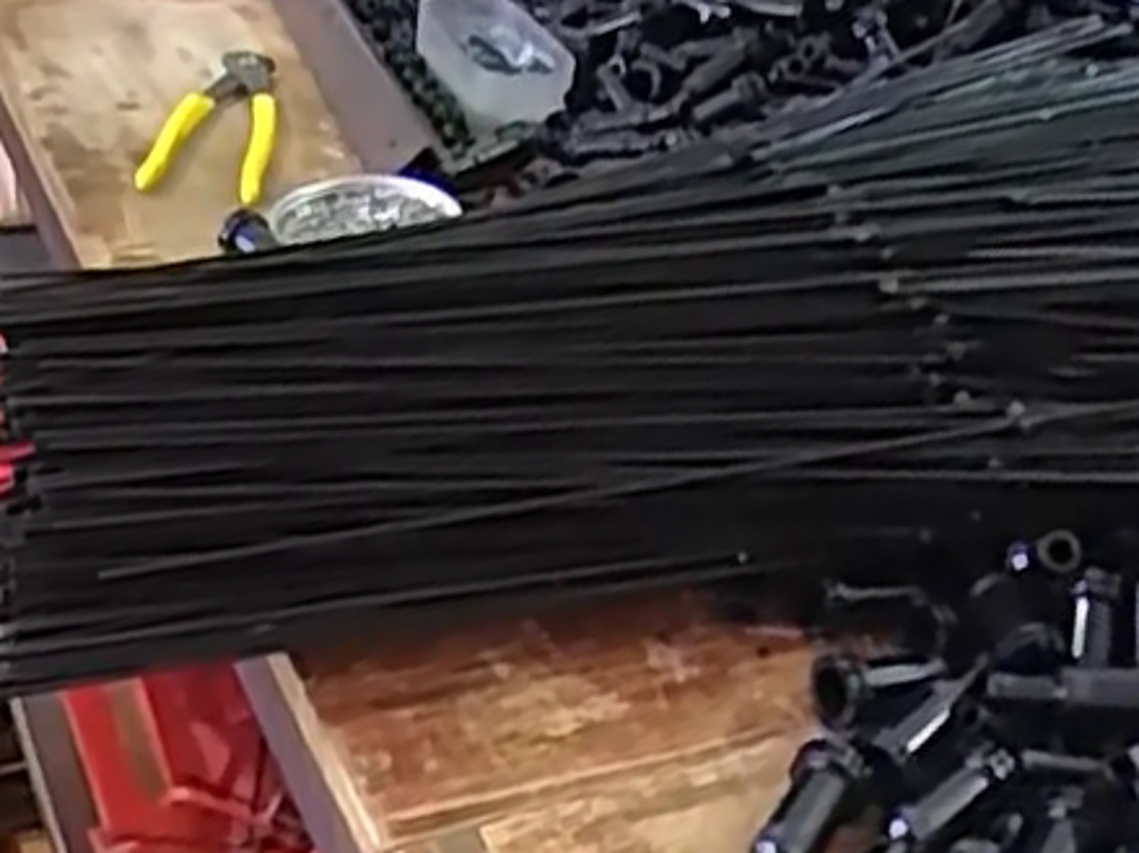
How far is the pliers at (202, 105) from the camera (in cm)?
88.1
